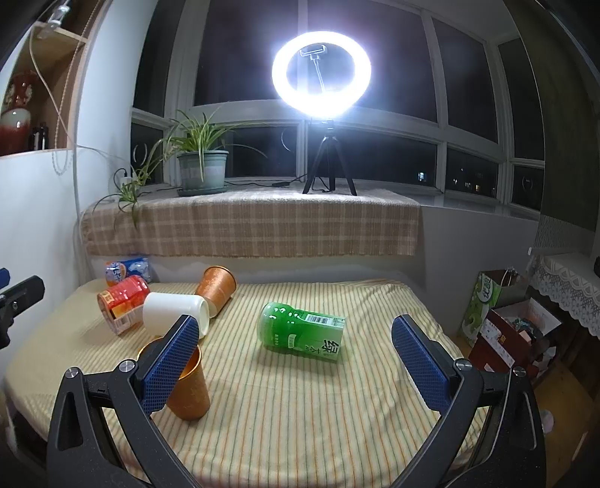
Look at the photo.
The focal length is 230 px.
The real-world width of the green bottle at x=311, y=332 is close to 5.7 cm.
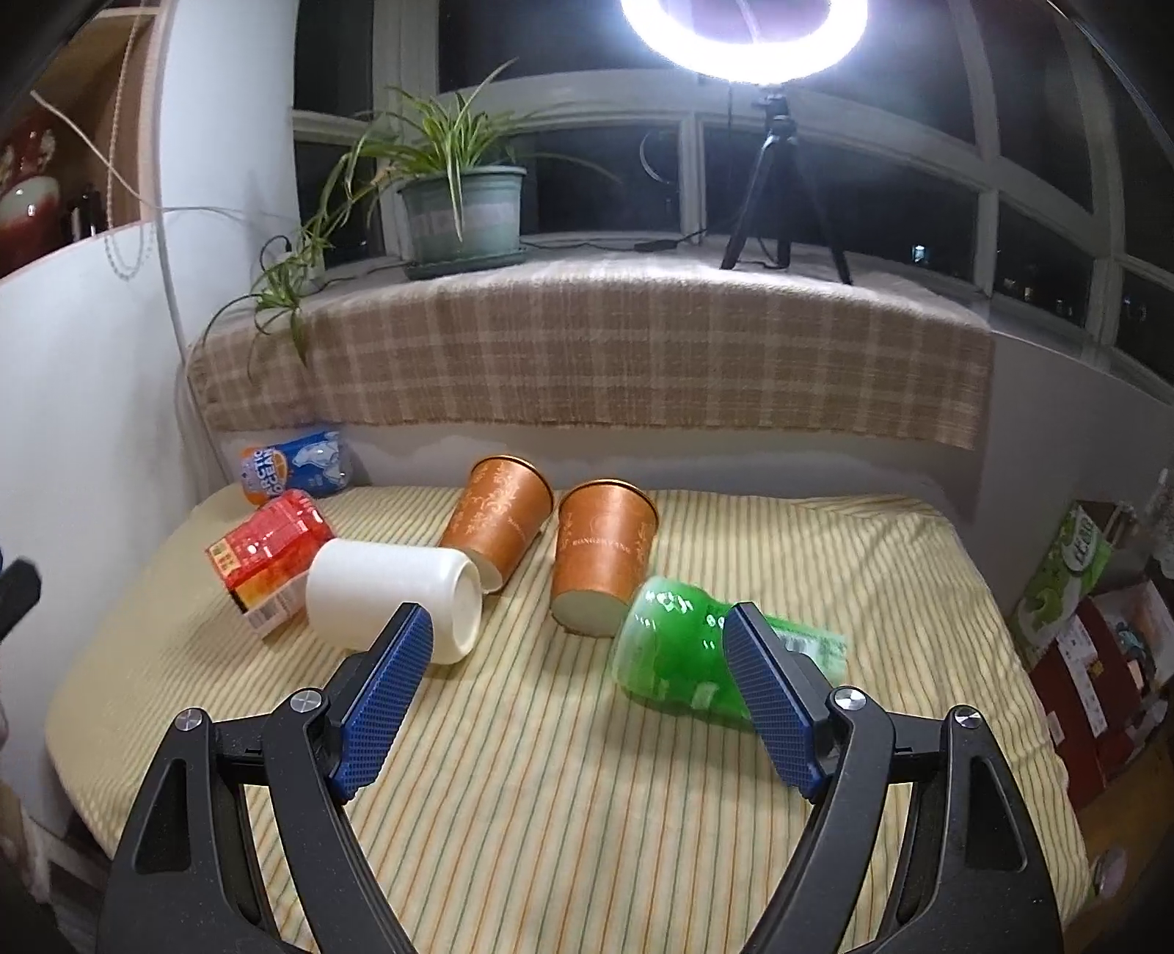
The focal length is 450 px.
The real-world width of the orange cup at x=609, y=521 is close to 5.6 cm.
